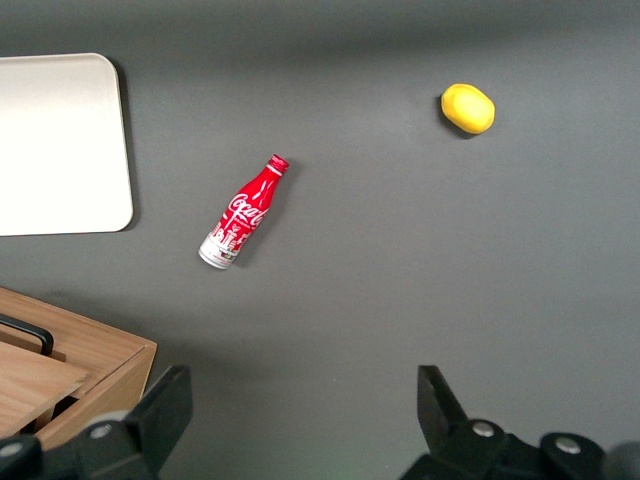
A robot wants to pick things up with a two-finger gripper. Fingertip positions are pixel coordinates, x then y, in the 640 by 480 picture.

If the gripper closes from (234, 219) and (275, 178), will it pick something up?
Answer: No

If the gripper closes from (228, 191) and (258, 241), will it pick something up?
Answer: Yes

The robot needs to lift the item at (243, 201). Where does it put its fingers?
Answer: [[228, 198], [266, 225]]

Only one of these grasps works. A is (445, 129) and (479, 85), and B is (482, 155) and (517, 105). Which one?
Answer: A

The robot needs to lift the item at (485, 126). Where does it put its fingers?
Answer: [[449, 130], [481, 89]]

